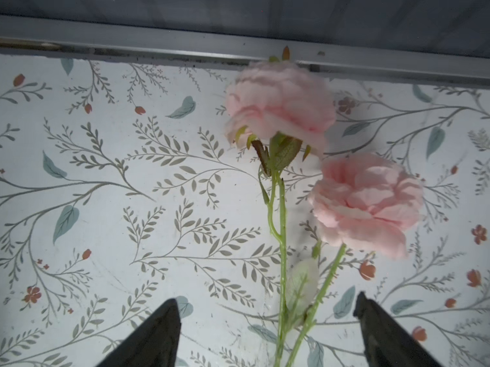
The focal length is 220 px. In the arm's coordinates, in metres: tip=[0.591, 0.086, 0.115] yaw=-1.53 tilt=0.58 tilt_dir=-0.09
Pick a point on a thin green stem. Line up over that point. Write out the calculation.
Thin green stem: at (309, 323)
Spot straight below the gripper: (265, 262)
Error right in the picture ≈ 0.039 m
Error up in the picture ≈ -0.049 m
Picture right, in the arm's axes = (cos(yaw), sin(yaw)) = (cos(-1.53), sin(-1.53)) = (0.041, -0.999)
Picture up, in the arm's axes = (-sin(yaw), cos(yaw)) = (0.999, 0.041)
Move = error right * picture right + error up * picture up = 0.039 * (0.041, -0.999) + (-0.049) * (0.999, 0.041) = (-0.047, -0.041) m
Goal = tip + move = (0.591, 0.086) + (-0.047, -0.041) = (0.544, 0.045) m
Distance to move = sqrt((-0.047)^2 + (-0.041)^2) = 0.062 m
Lined up to begin with (within 0.02 m)? 0.062 >= 0.02, so no
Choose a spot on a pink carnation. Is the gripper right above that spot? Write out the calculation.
Pink carnation: at (365, 200)
Spot straight below the gripper: (265, 262)
Error right in the picture ≈ 0.068 m
Error up in the picture ≈ 0.049 m
Picture right, in the arm's axes = (cos(yaw), sin(yaw)) = (cos(-1.53), sin(-1.53)) = (0.041, -0.999)
Picture up, in the arm's axes = (-sin(yaw), cos(yaw)) = (0.999, 0.041)
Move = error right * picture right + error up * picture up = 0.068 * (0.041, -0.999) + 0.049 * (0.999, 0.041) = (0.052, -0.066) m
Goal = tip + move = (0.591, 0.086) + (0.052, -0.066) = (0.643, 0.020) m
Distance to move = sqrt(0.052^2 + (-0.066)^2) = 0.084 m
Lined up (within 0.02 m)? 0.084 >= 0.02, so no
